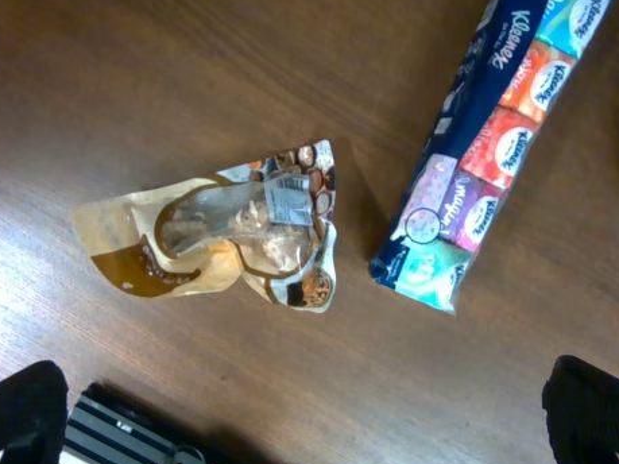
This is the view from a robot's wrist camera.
Prompt: i need the depth for the spot at pixel (x=76, y=386)
Response: Approximately 0.426 m.

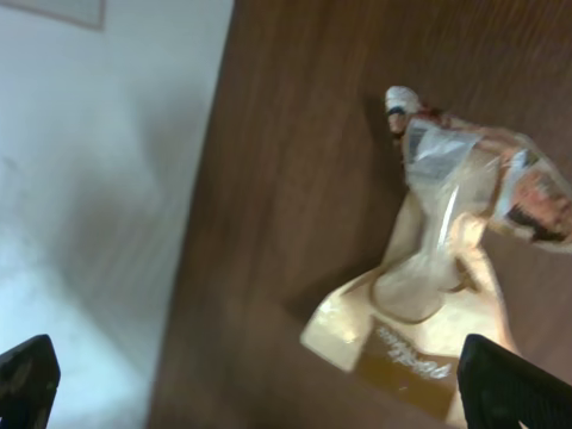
Prompt: i need the depth for the spot at pixel (x=447, y=374)
Response: Approximately 0.252 m.

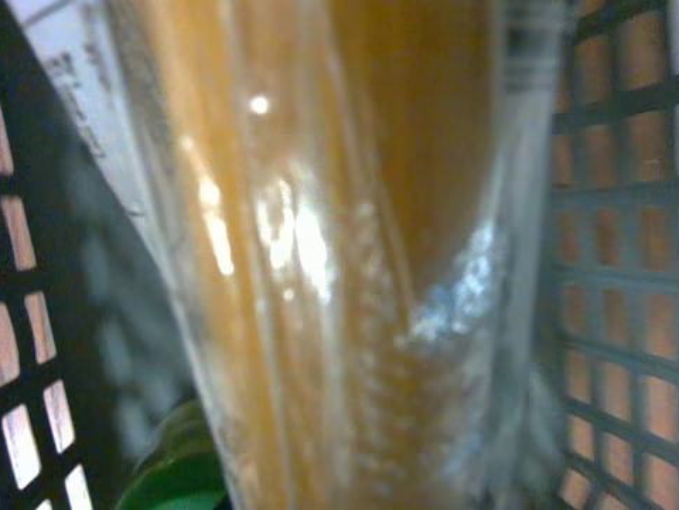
Prompt: i need the depth for the spot at pixel (x=563, y=89)
Response: Approximately 0.203 m.

